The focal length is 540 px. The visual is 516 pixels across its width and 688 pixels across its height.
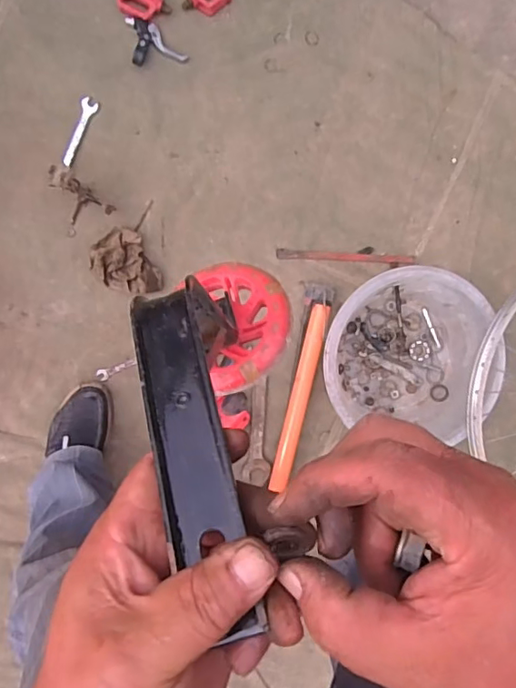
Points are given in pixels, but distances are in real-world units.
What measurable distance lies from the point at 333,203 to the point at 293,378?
13.86 inches

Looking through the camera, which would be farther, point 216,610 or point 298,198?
point 298,198

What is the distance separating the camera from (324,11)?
1.027 metres

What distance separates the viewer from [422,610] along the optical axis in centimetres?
18.4

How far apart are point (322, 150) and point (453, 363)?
50.4 cm

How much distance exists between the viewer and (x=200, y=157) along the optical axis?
3.309 ft

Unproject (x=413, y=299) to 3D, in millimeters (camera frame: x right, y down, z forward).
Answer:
(314, -91, 1086)

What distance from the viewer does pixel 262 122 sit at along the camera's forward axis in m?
1.025

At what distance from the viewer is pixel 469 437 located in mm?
1008

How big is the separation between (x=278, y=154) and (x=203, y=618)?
0.966m

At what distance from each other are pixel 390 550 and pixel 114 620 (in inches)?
4.25

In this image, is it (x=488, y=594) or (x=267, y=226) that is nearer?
(x=488, y=594)

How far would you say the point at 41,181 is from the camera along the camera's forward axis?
96.1 centimetres

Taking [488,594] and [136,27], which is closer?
[488,594]

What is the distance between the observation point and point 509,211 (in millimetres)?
1128

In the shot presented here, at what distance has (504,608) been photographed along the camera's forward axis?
6.61 inches

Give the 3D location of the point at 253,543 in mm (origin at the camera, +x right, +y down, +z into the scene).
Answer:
(-2, 71, 193)

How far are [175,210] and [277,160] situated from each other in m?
0.218

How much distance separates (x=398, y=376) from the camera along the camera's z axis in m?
1.099

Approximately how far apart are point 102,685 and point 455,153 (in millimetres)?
1141

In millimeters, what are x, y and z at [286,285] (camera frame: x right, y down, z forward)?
(56, -115, 1058)
